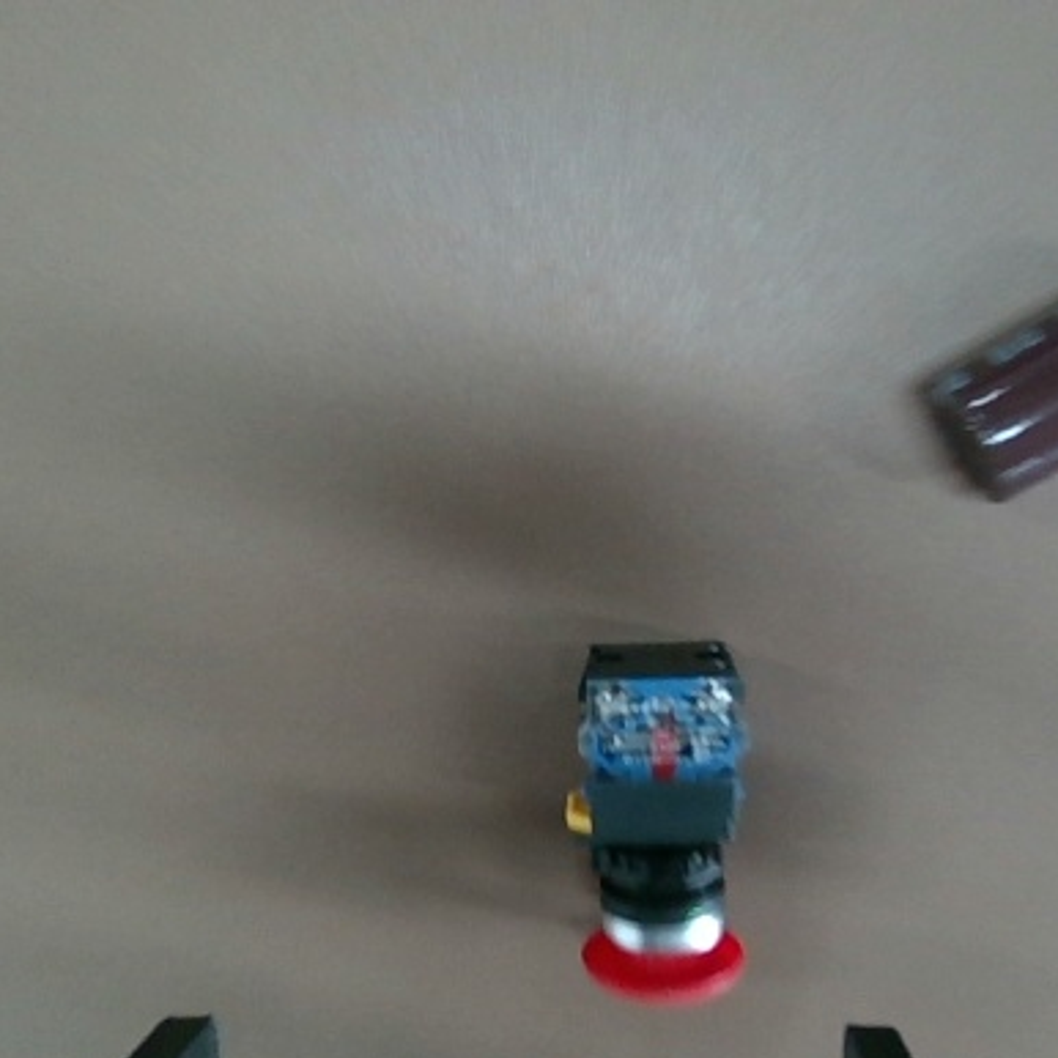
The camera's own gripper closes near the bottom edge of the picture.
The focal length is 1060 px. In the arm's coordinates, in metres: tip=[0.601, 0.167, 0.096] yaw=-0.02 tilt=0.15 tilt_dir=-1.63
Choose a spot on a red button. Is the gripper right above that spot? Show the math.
Red button: pixel (659, 823)
Going straight down, the gripper lands at: (563, 797)
Error right in the picture ≈ 0.022 m
Error up in the picture ≈ 0.005 m (as if seen from straight overhead; perspective puts the point's pixel below the landing spot)
Picture right, in the arm's axes = (cos(yaw), sin(yaw)) = (cos(-0.02), sin(-0.02)) = (1.000, -0.020)
Picture up, in the arm's axes = (-sin(yaw), cos(yaw)) = (0.020, 1.000)
Move = error right × picture right + error up × picture up = 0.022 × (1.000, -0.020) + 0.005 × (0.020, 1.000) = (0.022, 0.005) m
Target = tip + move = (0.601, 0.167) + (0.022, 0.005) = (0.623, 0.172) m
Distance to move = √(0.022² + 0.005²) = 0.023 m
Lined up (within 0.02 m)? 0.023 ≥ 0.02, so no
